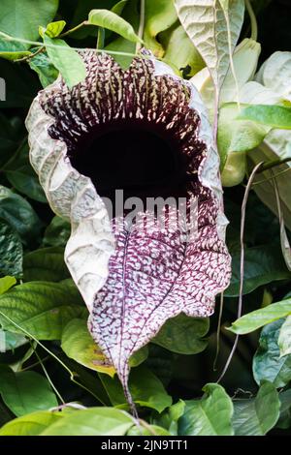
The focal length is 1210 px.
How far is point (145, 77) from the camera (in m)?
0.911
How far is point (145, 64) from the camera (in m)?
0.904
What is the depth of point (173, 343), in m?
0.906
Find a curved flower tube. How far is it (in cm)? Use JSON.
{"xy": [145, 165], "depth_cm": 97.1}
